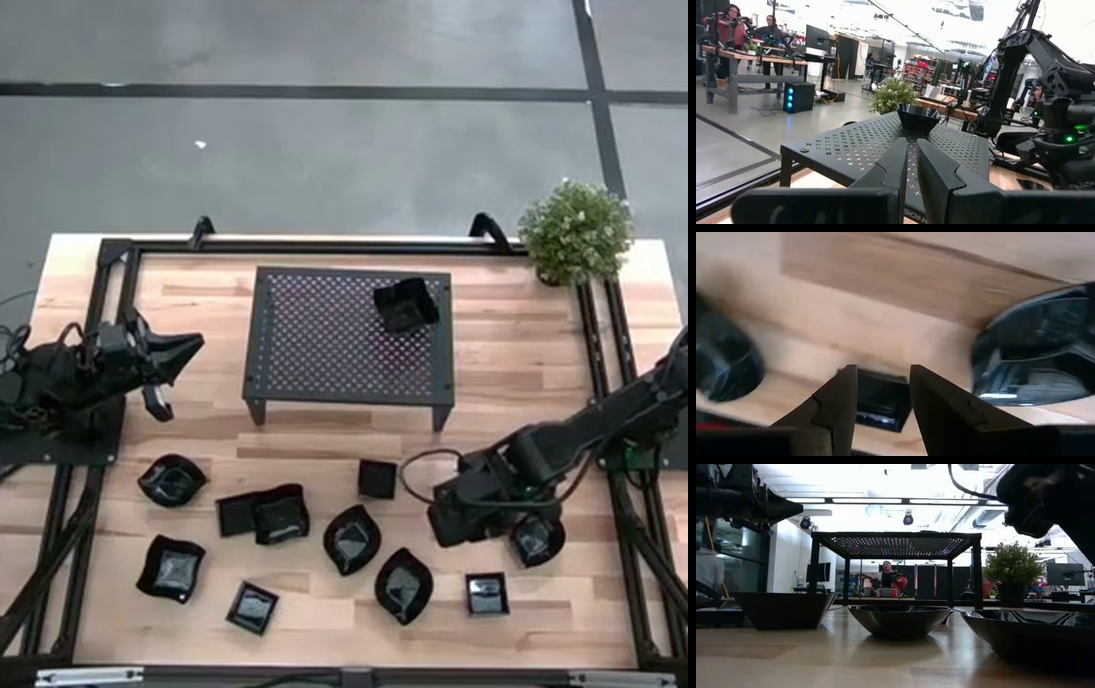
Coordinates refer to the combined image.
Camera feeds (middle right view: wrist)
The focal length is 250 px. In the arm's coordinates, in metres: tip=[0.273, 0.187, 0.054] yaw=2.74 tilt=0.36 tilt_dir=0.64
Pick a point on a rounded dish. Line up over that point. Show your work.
Rounded dish: pixel (705, 353)
Spot straight below the gripper: (898, 302)
Error right in the picture ≈ -0.128 m
Error up in the picture ≈ -0.036 m
Picture right, in the arm's axes = (cos(yaw), sin(yaw)) = (cos(2.74), sin(2.74)) = (-0.920, 0.391)
Picture up, in the arm's axes = (-sin(yaw), cos(yaw)) = (-0.391, -0.920)
Move = error right × picture right + error up × picture up = -0.128 × (-0.920, 0.391) + (-0.036) × (-0.391, -0.920) = (0.132, -0.017) m
Target = tip + move = (0.273, 0.187) + (0.132, -0.017) = (0.405, 0.170) m
Distance to move = √(0.132² + (-0.017)²) = 0.133 m
Lined up before moving (within 0.02 m)? 0.133 ≥ 0.02, so no
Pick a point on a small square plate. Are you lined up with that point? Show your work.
Small square plate: pixel (880, 399)
Spot straight below the gripper: (898, 302)
Error right in the picture ≈ -0.006 m
Error up in the picture ≈ -0.085 m
Picture right, in the arm's axes = (cos(yaw), sin(yaw)) = (cos(2.74), sin(2.74)) = (-0.920, 0.391)
Picture up, in the arm's axes = (-sin(yaw), cos(yaw)) = (-0.391, -0.920)
Move = error right × picture right + error up × picture up = -0.006 × (-0.920, 0.391) + (-0.085) × (-0.391, -0.920) = (0.039, 0.076) m
Target = tip + move = (0.273, 0.187) + (0.039, 0.076) = (0.312, 0.263) m
Distance to move = √(0.039² + 0.076²) = 0.085 m
Lined up (within 0.02 m)? 0.085 ≥ 0.02, so no
